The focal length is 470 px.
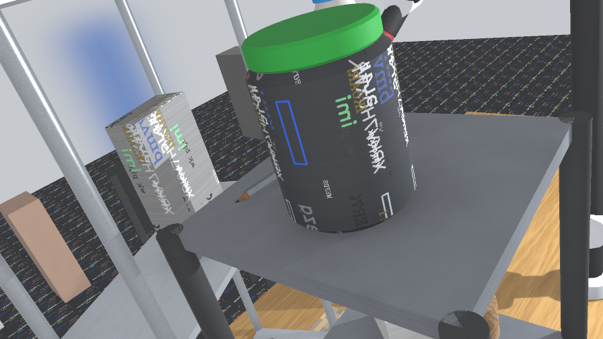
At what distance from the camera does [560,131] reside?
324mm

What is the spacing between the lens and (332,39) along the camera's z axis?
9.09 inches

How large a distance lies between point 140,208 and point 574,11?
1.790m

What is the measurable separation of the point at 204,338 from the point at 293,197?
6.666 feet

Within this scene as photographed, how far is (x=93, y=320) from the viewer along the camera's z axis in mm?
497

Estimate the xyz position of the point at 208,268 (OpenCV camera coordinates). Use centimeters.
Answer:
(-10.4, 11.1, 52.6)

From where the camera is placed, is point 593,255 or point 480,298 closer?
point 480,298

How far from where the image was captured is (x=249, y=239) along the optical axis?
1.009 ft

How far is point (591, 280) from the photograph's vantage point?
736 millimetres

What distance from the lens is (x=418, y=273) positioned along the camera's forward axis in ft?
0.786

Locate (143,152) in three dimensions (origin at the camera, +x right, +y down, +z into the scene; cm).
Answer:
(-16.2, -1.8, 47.8)

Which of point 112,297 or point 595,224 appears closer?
point 112,297

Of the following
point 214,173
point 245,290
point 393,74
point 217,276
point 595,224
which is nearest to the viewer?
point 393,74

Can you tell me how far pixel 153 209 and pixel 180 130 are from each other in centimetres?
9.4

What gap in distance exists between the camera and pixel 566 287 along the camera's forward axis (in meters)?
0.402

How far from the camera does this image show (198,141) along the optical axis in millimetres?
549

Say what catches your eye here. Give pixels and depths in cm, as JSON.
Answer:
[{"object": "jar", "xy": [332, 117], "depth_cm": 24.4}, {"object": "box", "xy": [165, 159], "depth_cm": 49.9}]

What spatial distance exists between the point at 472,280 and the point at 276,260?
112 millimetres
